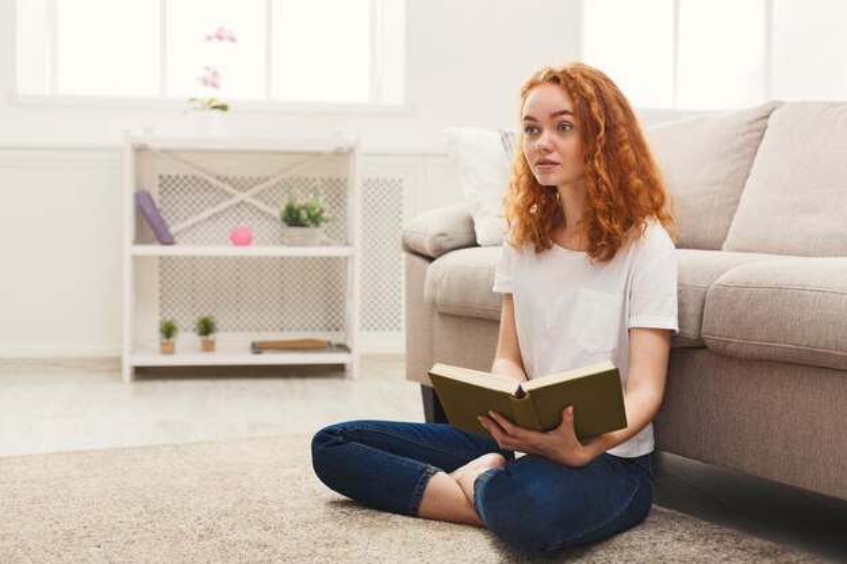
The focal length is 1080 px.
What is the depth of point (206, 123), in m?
4.00
